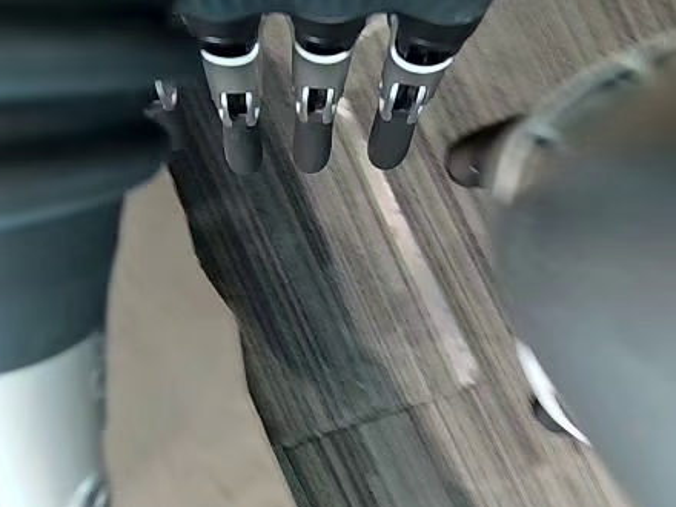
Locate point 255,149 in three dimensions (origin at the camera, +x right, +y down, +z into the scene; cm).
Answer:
(-2.9, -3.6, 16.1)

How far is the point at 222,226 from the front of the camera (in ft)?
2.172

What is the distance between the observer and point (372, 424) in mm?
642

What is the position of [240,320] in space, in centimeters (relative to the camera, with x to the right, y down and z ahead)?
(-14.4, 9.9, 67.0)

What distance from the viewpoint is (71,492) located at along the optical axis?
0.231ft

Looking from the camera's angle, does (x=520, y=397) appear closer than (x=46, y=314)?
No

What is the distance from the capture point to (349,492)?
65.7 cm

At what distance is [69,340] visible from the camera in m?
0.064

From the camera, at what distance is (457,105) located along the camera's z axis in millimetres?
587

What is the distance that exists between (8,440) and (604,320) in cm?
12.2

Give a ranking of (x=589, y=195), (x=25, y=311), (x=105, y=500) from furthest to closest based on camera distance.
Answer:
(x=589, y=195), (x=105, y=500), (x=25, y=311)

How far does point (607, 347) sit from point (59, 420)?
4.55 inches

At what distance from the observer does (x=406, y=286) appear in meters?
0.617

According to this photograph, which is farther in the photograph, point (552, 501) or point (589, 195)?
point (552, 501)

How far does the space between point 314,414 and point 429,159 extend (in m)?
0.382

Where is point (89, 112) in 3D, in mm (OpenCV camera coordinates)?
(-29, -17, 52)

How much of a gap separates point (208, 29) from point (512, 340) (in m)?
0.569

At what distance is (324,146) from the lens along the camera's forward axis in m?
0.173

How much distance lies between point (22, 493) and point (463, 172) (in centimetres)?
56.6

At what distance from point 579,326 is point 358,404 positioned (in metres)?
0.555

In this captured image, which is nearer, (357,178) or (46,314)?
(46,314)

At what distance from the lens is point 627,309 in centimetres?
10.9

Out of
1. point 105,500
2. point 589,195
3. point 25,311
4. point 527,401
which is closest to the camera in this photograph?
point 25,311
